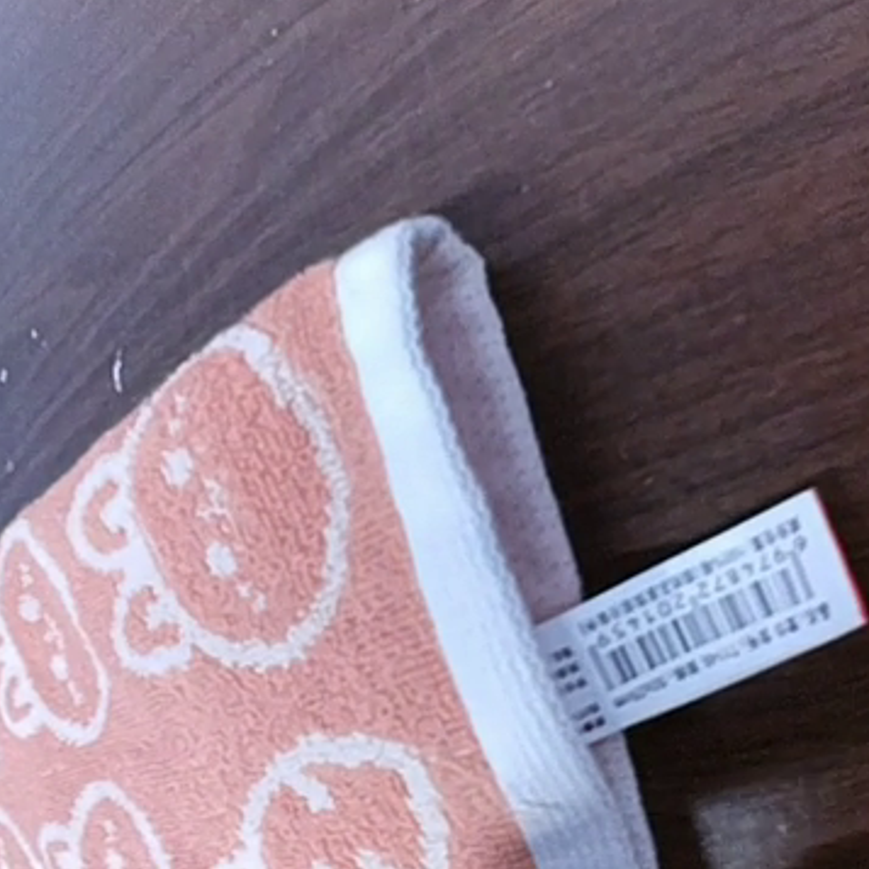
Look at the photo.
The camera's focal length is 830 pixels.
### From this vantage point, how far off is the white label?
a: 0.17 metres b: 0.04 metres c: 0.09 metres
c

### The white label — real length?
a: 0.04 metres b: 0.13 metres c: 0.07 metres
a

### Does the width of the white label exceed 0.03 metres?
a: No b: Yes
a

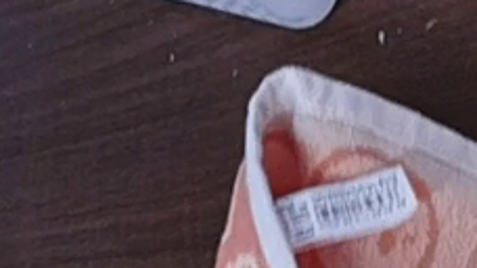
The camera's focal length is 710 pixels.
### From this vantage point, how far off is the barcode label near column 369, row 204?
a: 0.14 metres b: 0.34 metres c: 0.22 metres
c

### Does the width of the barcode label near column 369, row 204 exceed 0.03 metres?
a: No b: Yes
a

